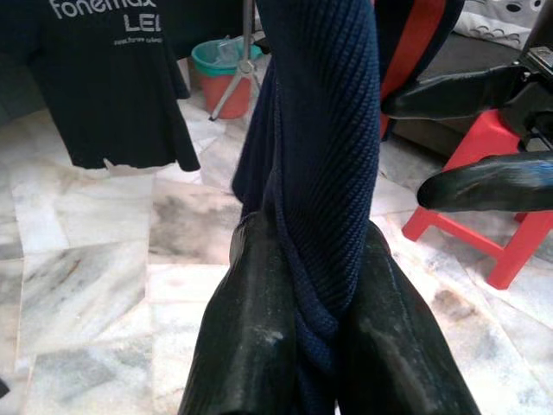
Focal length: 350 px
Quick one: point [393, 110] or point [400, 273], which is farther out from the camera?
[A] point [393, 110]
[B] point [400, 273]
[A] point [393, 110]
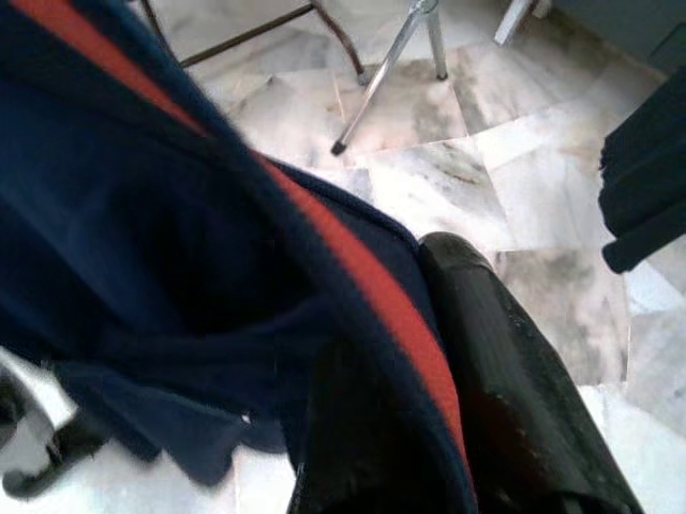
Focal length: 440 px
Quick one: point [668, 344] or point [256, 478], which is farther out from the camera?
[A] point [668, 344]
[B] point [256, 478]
[A] point [668, 344]
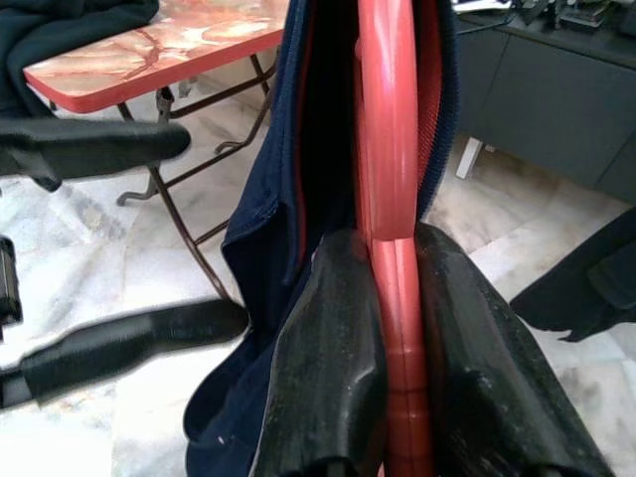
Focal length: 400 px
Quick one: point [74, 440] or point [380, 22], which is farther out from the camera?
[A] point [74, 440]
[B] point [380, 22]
[A] point [74, 440]
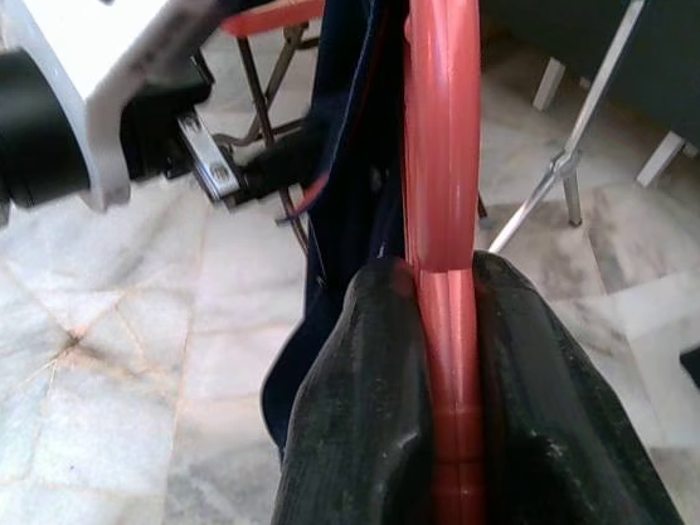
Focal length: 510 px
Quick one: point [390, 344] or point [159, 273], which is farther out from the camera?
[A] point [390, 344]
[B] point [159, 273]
[B] point [159, 273]
